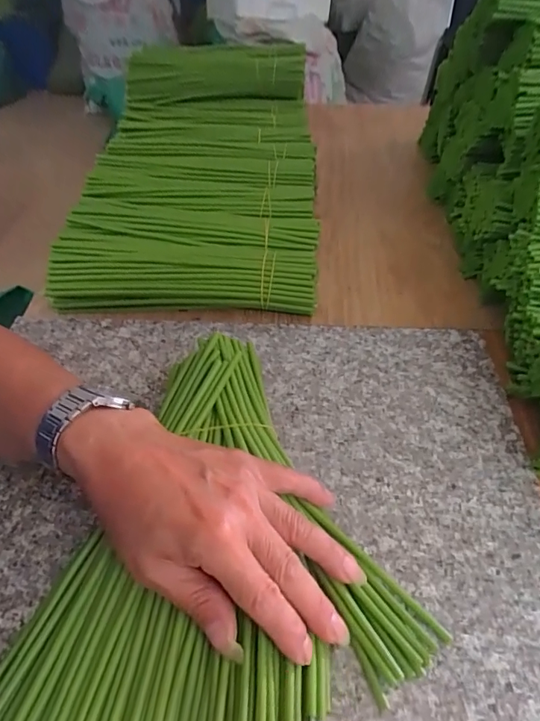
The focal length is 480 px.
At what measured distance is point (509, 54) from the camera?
0.52 meters

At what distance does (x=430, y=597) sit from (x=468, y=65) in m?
0.57

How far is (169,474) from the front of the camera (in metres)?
0.26

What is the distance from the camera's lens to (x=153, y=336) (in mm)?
454

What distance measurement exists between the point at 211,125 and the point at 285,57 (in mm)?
184

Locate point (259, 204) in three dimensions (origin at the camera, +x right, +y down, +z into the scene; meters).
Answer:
(-0.012, -0.175, 0.539)

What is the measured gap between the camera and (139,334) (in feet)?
1.50

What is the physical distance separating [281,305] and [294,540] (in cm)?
25.3

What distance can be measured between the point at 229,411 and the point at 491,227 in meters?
0.32

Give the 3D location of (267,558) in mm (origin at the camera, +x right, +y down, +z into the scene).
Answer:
(-1, 107, 253)

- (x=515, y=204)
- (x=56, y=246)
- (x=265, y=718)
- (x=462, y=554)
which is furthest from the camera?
(x=56, y=246)

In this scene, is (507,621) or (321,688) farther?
(507,621)

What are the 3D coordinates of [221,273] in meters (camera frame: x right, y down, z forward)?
(-0.047, -0.083, 0.459)

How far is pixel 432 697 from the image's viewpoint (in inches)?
10.07

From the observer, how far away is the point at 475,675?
0.863 ft

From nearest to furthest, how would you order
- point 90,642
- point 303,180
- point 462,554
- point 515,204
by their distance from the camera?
point 90,642 < point 462,554 < point 515,204 < point 303,180

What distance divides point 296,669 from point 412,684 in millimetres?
67

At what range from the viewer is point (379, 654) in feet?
0.87

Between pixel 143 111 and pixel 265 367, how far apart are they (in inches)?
19.33

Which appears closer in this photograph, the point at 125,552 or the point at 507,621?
the point at 125,552

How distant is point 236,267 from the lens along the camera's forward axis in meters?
0.46

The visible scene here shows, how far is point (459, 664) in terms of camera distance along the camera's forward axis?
26.7cm
